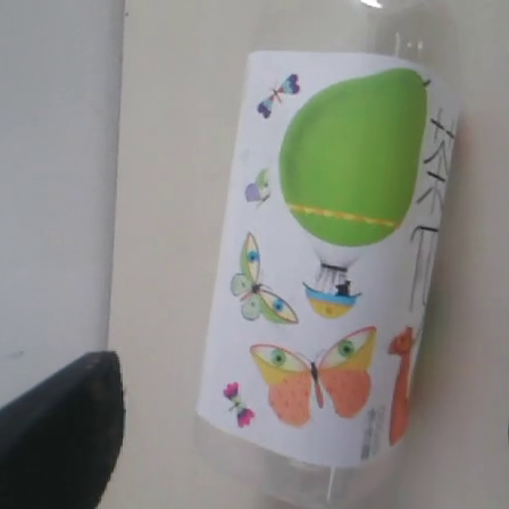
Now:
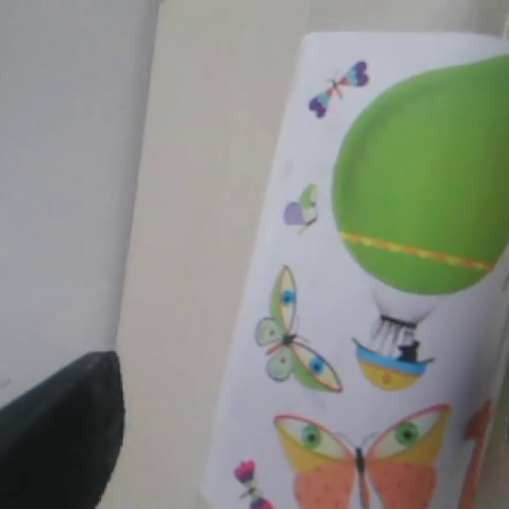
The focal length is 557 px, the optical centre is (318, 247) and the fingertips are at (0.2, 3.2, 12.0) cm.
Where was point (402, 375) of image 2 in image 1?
[339, 306]
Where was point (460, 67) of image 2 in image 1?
[364, 78]
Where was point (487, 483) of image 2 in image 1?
[420, 396]
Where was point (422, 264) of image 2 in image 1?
[348, 224]
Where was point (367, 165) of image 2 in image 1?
[303, 153]
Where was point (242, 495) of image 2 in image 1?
[230, 409]
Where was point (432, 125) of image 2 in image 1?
[347, 121]
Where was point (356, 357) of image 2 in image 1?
[306, 296]
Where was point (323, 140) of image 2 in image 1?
[270, 135]
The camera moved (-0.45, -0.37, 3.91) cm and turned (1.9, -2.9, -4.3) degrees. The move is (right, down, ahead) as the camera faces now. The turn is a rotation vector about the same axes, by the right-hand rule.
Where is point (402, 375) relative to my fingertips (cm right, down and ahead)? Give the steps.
Match in image 1: (339, 306)
Lens distortion: small
With the camera's turn undone = (339, 306) rotated by (-1.9, 2.9, 4.3) degrees = (362, 327)
Disparity in y = 327 − 375 = -48 px
Pixels from centre = 327 − 247 = 80 px
Depth = (focal length × move down − pixels from centre × move ahead) / disparity = (557 × (-0.37) − 80 × 3.91) / (-48) = (-206.09 − 312.8) / (-48) = -518.89 / (-48) = 10.8 cm
Right of the camera = (x − centre x) × depth / focal length = (402 − 318) × 10.8 / 557 = 1.6 cm
Down from the camera = (y − centre y) × depth / focal length = (375 − 247) × 10.8 / 557 = 2.5 cm
From the fingertips = (right, down, depth) − fingertips = (1.6, 2.5, 10.8) − (0.2, 3.2, 12.0) = (1.4, -0.7, -1.2) cm
Is that point where the fingertips would close? maybe
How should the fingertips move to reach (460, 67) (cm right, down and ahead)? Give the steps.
Match in image 1: (364, 78)
Lens distortion: small
With the camera's turn undone = (364, 78) rotated by (-1.9, 2.9, 4.3) degrees = (404, 102)
Disparity in x = 404 − 460 = -56 px
Pixels from centre = 404 − 318 = 86 px
Depth = (focal length × move right − pixels from centre × move ahead) / disparity = (557 × (-0.45) − 86 × 3.91) / (-56) = (-250.65 − 336.26) / (-56) = -586.91 / (-56) = 10.5 cm
Right of the camera = (x − centre x) × depth / focal length = (460 − 318) × 10.5 / 557 = 2.7 cm
Down from the camera = (y − centre y) × depth / focal length = (67 − 247) × 10.5 / 557 = -3.4 cm
From the fingertips = (right, down, depth) − fingertips = (2.7, -3.4, 10.5) − (0.2, 3.2, 12.0) = (2.5, -6.6, -1.5) cm
Is that point where the fingertips would close? no
